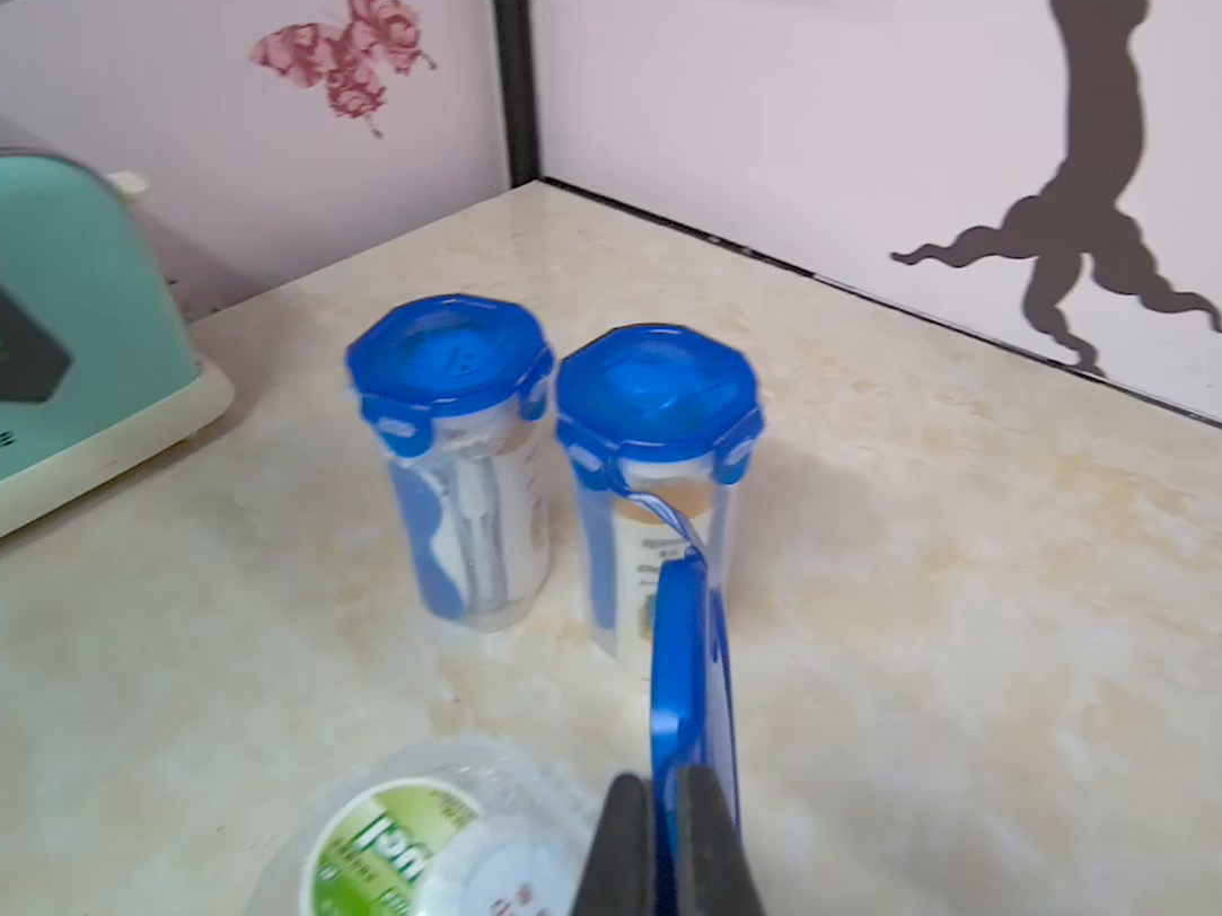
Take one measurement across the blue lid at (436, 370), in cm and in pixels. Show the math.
True size ≈ 8.2 cm
Opposite edges: (358, 395), (544, 338)
Apparent size = √((544 - 358)² + (395 - 338)²) = 195 px
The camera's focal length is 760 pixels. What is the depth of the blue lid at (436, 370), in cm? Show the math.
Distance from the camera = focal length · true size / apparent size = 760 · 8.2 / 195 = 32.0 cm
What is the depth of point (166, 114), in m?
0.61
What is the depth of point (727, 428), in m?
0.30
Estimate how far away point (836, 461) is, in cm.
50.9
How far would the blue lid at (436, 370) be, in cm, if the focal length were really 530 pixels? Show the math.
Distance from the camera = focal length · true size / apparent size = 530 · 8.2 / 195 = 22.3 cm
